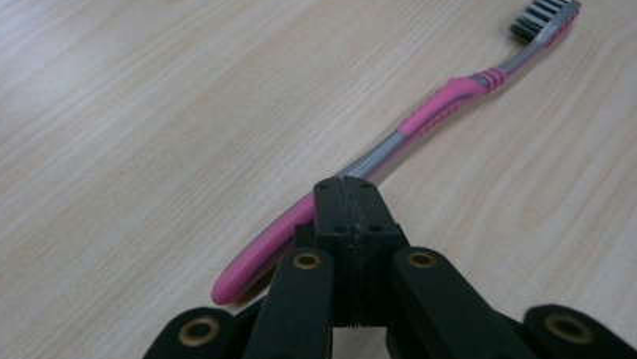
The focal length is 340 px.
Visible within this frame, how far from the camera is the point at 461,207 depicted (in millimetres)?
117

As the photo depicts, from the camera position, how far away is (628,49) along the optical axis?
0.14 m

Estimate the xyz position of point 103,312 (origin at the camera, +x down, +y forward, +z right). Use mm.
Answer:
(41, 105, -67)

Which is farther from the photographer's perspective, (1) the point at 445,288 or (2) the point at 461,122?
(2) the point at 461,122

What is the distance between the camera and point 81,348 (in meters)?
0.10

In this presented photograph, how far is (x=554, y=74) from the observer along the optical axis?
13.9 cm

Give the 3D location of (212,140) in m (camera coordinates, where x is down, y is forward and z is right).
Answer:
(-0.015, 0.129, -0.040)

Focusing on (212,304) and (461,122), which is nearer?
(212,304)

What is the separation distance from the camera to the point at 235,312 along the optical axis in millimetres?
94

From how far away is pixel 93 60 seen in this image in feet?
0.48

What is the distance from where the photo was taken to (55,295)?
0.351 ft

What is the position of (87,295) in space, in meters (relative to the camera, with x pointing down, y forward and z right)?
(0.037, 0.107, -0.073)

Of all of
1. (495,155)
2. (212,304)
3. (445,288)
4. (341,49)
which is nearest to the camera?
(445,288)

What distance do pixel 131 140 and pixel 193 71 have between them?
38mm

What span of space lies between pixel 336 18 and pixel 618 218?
0.13 metres

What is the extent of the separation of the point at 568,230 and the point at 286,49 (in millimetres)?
126

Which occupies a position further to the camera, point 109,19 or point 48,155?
point 109,19

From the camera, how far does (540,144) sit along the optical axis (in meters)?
0.13

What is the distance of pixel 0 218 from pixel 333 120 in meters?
0.12

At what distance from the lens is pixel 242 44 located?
0.486ft

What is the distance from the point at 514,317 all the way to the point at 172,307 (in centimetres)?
10.5

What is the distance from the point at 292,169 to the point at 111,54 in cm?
9.8

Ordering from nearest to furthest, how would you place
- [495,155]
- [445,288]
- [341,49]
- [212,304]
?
[445,288] → [212,304] → [495,155] → [341,49]
